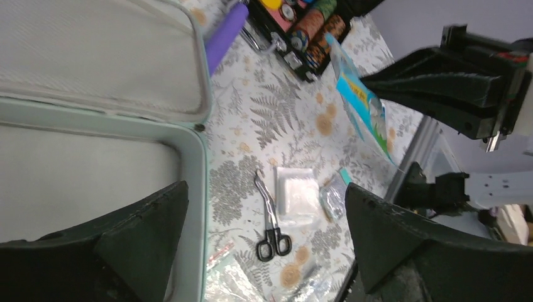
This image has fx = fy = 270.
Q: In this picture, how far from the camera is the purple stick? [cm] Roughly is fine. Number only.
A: 40
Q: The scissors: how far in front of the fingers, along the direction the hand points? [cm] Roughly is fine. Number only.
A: 10
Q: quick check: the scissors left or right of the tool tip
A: right
